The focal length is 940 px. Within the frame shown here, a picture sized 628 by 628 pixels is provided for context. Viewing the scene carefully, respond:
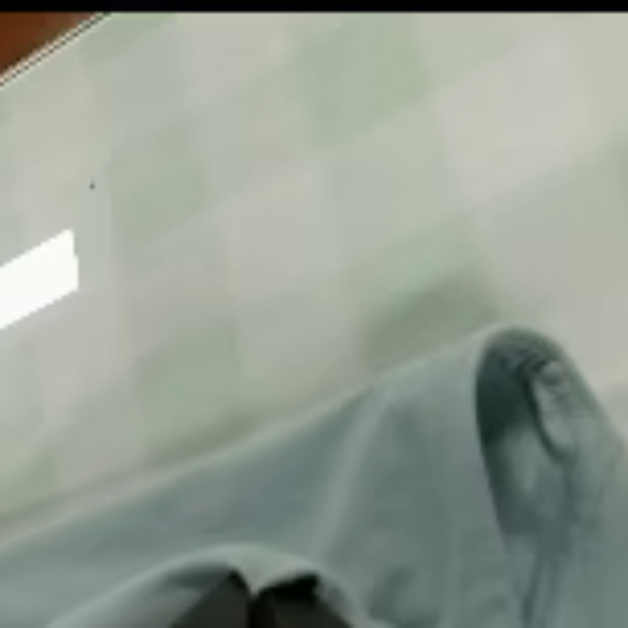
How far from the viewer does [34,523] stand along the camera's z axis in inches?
12.12

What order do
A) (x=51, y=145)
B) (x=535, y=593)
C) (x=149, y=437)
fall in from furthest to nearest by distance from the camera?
(x=51, y=145) → (x=149, y=437) → (x=535, y=593)

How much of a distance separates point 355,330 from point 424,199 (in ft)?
0.142

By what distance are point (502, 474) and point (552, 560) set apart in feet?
0.082

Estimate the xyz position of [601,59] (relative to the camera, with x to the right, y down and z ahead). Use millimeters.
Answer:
(78, -69, 272)

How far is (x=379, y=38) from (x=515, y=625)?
0.181 meters

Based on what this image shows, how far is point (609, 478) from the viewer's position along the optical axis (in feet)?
0.770

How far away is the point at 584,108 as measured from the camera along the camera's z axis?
0.270 meters

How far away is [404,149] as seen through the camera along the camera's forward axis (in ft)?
0.954

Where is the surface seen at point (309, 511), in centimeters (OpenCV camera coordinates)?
(-0.1, 5.6, 26.2)

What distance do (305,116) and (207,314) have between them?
0.070 metres

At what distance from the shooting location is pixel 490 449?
248mm

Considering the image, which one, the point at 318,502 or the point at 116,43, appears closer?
the point at 318,502

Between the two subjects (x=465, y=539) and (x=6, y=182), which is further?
(x=6, y=182)

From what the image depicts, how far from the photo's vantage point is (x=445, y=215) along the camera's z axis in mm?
278

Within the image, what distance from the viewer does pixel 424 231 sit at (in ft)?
0.918

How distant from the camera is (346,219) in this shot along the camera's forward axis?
0.961 feet

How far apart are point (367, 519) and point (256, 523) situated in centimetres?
3.5

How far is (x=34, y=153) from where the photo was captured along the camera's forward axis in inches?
14.28

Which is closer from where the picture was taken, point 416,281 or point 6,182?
point 416,281

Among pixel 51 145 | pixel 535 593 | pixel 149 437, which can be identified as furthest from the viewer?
pixel 51 145

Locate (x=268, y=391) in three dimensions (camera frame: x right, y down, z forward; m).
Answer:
(-0.014, 0.024, 0.286)

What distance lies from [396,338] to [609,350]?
5.8 cm
